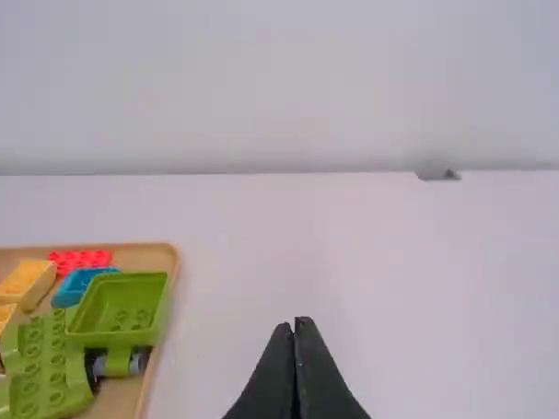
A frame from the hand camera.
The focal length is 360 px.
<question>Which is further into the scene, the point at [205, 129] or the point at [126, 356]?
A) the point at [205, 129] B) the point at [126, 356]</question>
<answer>A</answer>
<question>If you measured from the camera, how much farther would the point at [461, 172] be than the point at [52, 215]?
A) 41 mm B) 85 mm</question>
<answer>B</answer>
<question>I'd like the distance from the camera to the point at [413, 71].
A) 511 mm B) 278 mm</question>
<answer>A</answer>
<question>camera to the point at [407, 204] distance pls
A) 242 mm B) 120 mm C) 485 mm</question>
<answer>C</answer>
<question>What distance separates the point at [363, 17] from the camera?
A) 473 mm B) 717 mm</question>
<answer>A</answer>
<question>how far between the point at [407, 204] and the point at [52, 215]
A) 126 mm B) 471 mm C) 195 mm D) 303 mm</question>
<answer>B</answer>
